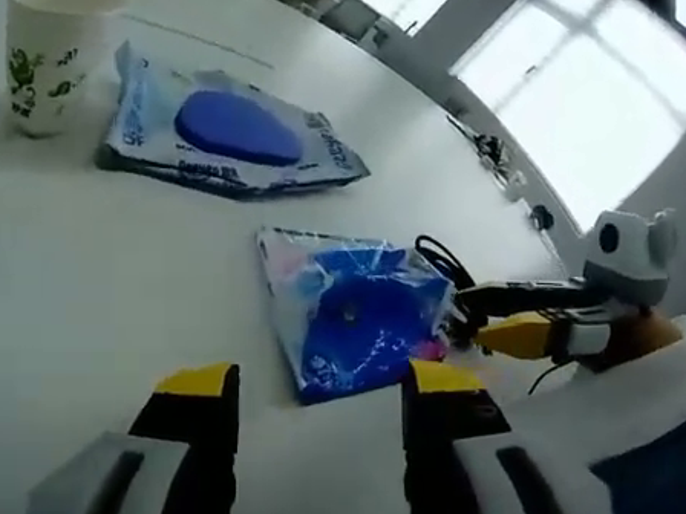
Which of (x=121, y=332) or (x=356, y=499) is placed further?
(x=356, y=499)

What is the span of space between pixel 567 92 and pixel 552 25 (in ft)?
2.087

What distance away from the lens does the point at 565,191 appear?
5.846 feet

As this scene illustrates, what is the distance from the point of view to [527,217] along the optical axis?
113.0 centimetres

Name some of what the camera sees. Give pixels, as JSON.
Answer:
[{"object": "white round table", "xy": [5, 273]}]

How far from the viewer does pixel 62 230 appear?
10.8 cm

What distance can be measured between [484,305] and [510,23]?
2875 mm

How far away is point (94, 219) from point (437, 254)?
0.949ft

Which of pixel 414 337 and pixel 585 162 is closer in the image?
pixel 414 337

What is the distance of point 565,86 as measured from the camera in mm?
1692

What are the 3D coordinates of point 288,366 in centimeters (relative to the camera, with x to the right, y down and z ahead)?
(-2.7, 5.6, 15.7)

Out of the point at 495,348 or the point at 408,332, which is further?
the point at 408,332

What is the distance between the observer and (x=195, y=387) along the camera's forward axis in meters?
0.081

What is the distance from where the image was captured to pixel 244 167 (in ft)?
0.675

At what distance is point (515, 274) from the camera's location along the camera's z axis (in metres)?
0.533

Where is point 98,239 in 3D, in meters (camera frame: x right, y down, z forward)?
(-0.115, -0.005, 0.121)

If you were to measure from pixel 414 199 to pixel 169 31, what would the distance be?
0.363 metres

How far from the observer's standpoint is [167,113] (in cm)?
17.9
